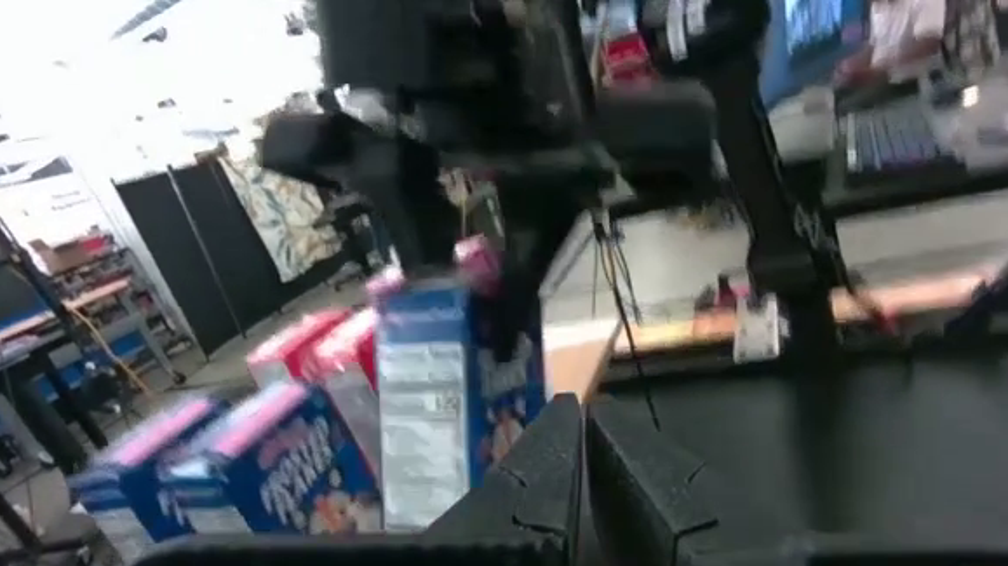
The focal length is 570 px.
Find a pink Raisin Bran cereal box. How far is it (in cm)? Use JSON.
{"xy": [272, 478], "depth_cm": 25.6}
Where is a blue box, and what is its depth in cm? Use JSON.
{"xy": [462, 401], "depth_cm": 21.2}
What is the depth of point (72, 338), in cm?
271.8
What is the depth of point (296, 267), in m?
5.20
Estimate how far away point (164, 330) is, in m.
4.63
